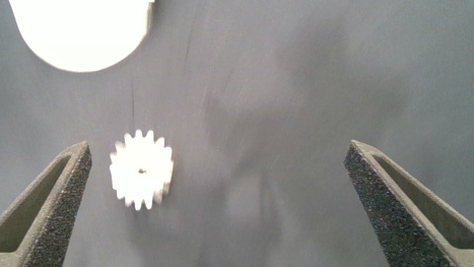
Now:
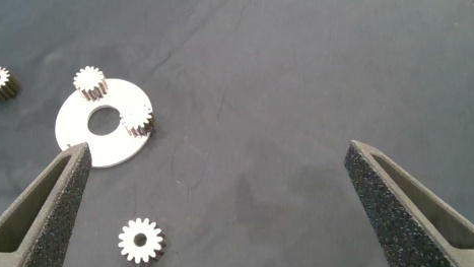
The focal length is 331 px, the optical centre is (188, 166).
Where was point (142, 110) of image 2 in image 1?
out of view
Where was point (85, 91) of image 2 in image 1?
out of view
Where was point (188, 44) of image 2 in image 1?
out of view
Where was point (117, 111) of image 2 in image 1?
out of view
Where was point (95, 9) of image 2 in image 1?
out of view
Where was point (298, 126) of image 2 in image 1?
[385, 2]
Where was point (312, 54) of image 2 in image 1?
out of view
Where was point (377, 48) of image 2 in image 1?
out of view
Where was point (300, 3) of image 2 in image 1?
out of view
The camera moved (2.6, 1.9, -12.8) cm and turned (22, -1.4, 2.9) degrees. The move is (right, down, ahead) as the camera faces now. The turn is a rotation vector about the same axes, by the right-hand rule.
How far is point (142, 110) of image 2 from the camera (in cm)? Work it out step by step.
In image 1: out of view, so can't triangulate
Estimated depth ≈ 43.5 cm
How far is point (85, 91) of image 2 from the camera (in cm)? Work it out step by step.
In image 1: out of view, so can't triangulate
Estimated depth ≈ 44.9 cm
